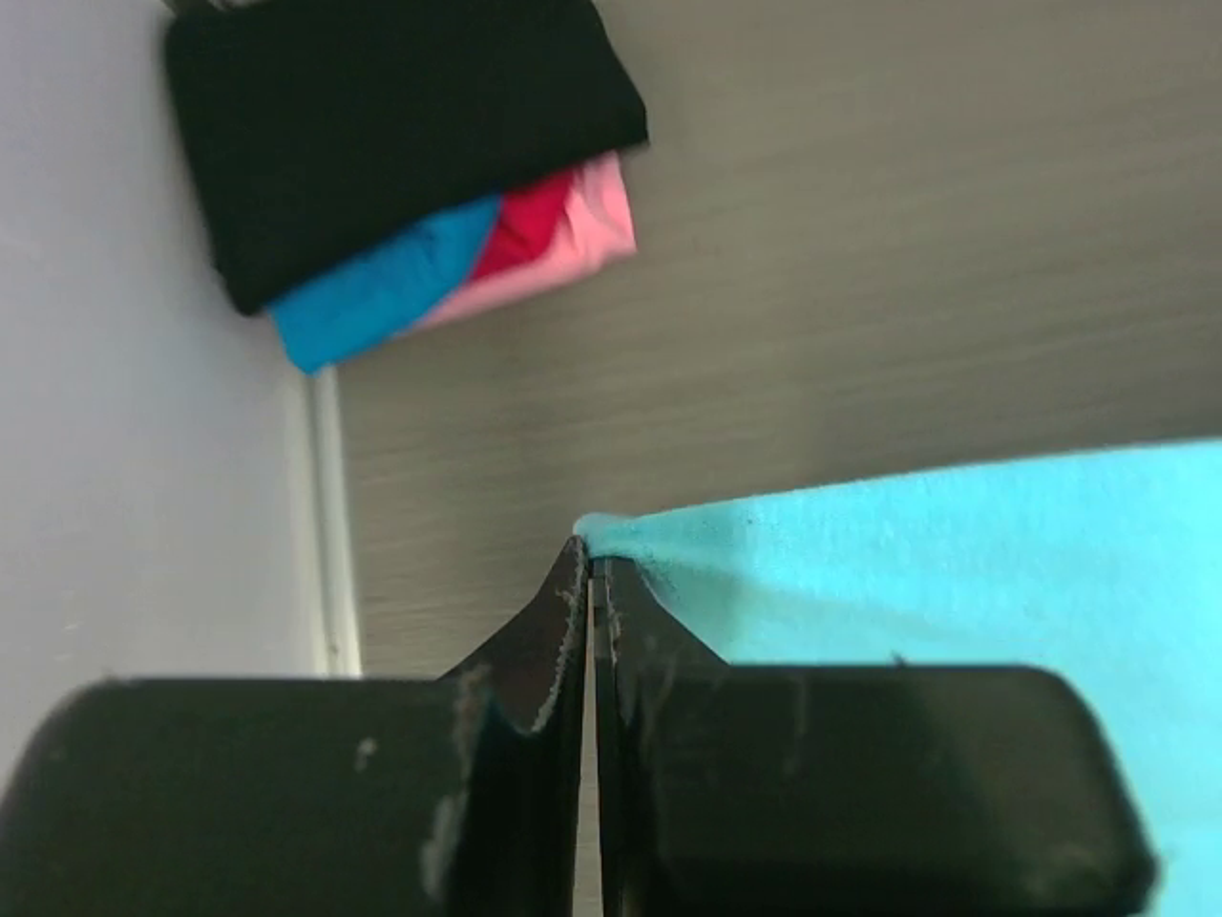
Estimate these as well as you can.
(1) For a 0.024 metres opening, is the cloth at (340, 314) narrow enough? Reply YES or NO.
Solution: NO
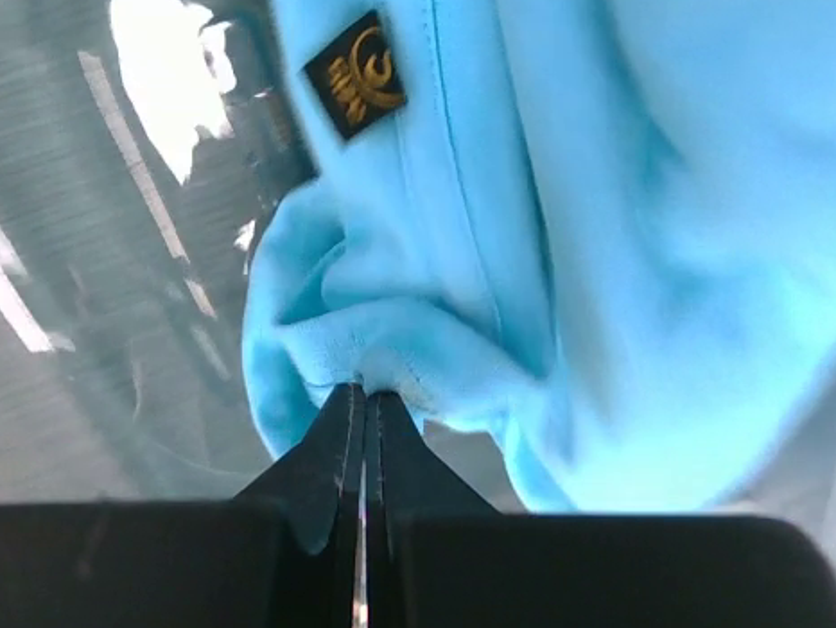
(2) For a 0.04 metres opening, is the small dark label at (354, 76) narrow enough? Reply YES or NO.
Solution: YES
